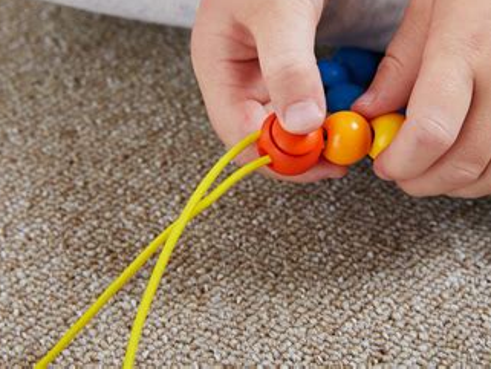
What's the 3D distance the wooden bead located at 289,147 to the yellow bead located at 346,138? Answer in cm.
1.9 cm or so.

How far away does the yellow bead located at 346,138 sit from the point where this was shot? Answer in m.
I'd estimate 0.383 m.

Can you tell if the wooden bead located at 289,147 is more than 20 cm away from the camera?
Yes.

